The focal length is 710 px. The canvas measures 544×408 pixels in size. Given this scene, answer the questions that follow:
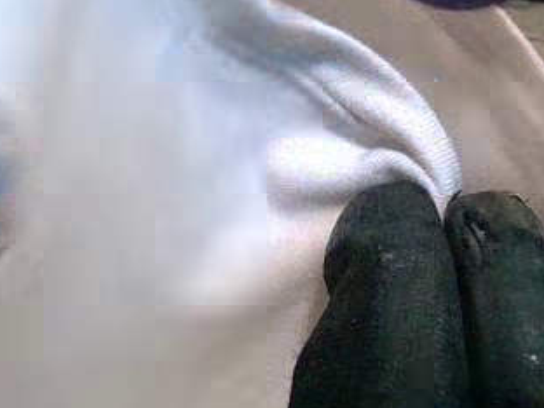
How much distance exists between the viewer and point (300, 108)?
10.4 centimetres

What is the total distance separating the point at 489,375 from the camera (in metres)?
0.06

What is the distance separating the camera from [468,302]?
0.07 metres

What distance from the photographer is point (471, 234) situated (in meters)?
0.08

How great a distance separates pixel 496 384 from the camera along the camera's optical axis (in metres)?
0.06

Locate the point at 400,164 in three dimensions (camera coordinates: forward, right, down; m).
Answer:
(0.094, 0.017, -0.005)

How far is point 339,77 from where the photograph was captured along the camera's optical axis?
100 millimetres

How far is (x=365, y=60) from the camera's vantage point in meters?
0.10

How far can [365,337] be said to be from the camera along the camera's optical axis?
6.4 cm

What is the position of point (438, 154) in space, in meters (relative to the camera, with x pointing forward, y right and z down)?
(0.099, 0.024, -0.007)

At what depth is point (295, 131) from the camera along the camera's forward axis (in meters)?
0.11

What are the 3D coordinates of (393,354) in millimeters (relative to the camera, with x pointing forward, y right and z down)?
(61, 11, 13)
